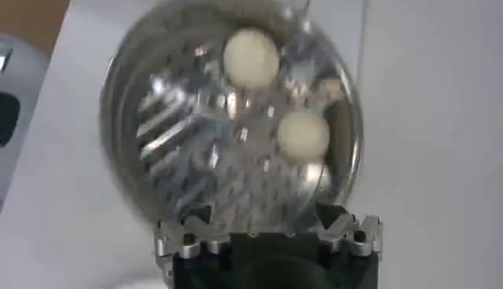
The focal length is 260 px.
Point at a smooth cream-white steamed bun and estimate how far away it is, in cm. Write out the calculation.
Pixel: (250, 51)
Opposite edges: (251, 28), (251, 88)
Size in the image = 88 - 28 = 60 px
Physical size ≈ 7.4 cm
Depth = focal length * physical size / size in the image = 260 * 7.4 / 60 = 32.1 cm
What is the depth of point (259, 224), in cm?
34.1
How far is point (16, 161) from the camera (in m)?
0.82
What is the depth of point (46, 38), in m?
0.86
